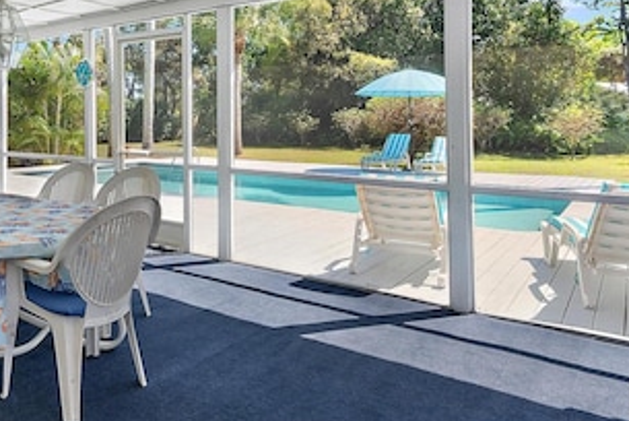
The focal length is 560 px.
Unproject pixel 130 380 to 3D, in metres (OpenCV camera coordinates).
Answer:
(-0.97, 0.88, 2.96)

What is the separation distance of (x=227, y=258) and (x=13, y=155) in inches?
140

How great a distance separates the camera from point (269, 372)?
128 inches

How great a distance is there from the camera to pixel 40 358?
10.2 ft

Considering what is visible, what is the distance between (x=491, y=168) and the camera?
4.46 metres

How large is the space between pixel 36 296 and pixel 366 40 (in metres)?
3.49

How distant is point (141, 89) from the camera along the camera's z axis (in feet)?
19.1

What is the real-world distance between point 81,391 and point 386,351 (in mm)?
1799

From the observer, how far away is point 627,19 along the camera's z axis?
418 cm

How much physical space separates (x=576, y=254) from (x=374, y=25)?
87.7 inches

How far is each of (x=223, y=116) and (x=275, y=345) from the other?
2.53 meters

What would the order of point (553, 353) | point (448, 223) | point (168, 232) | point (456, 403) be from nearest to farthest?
point (456, 403) → point (553, 353) → point (448, 223) → point (168, 232)

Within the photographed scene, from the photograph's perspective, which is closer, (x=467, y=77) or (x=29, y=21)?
(x=467, y=77)

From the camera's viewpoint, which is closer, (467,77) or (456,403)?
(456,403)

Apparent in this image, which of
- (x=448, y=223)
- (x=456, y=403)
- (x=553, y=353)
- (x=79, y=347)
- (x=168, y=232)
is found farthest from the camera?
(x=168, y=232)

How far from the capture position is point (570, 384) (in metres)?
3.46

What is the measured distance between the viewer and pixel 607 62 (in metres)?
4.25

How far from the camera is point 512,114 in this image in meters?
4.46

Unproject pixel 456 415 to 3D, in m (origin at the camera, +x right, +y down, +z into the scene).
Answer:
(0.60, 0.91, 3.01)

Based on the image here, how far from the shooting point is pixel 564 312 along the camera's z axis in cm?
451

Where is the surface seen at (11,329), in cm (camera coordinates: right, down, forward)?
(-143, 57, 252)

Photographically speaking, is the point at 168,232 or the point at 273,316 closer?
the point at 273,316

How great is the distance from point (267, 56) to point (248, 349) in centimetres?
294
